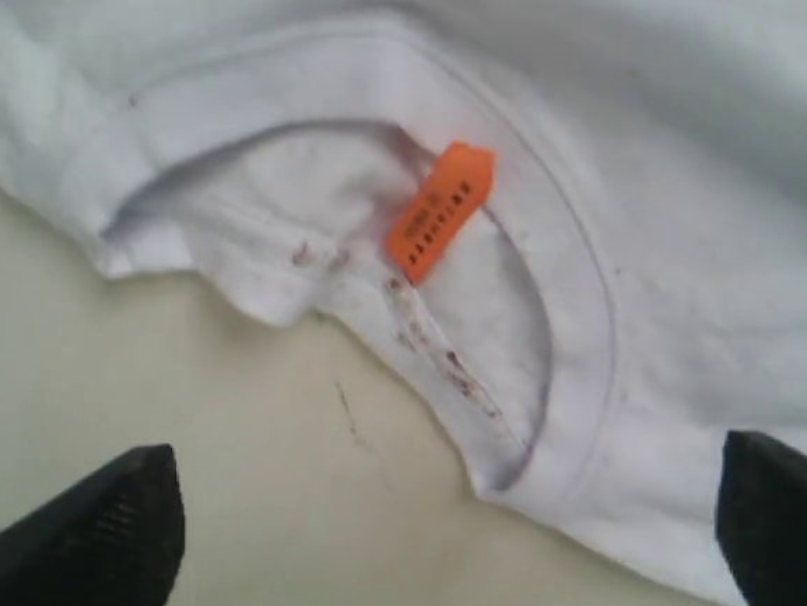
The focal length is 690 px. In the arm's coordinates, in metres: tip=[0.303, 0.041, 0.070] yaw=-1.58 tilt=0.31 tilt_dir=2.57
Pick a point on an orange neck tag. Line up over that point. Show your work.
Orange neck tag: pixel (442, 210)
Where the gripper would land: (498, 238)
Offset right in the picture ≈ -0.015 m
Offset up in the picture ≈ 0.009 m
Picture right, in the arm's axes = (cos(yaw), sin(yaw)) = (cos(-1.58), sin(-1.58)) = (-0.009, -1.000)
Picture up, in the arm's axes = (-sin(yaw), cos(yaw)) = (1.000, -0.009)
Move = offset right * picture right + offset up * picture up = -0.015 * (-0.009, -1.000) + 0.009 * (1.000, -0.009) = (0.009, 0.015) m
New position = tip + move = (0.303, 0.041) + (0.009, 0.015) = (0.312, 0.056) m
Length of the move = sqrt(0.009^2 + 0.015^2) = 0.017 m
Already lined up (within 0.02 m)? 0.017 < 0.02, so yes
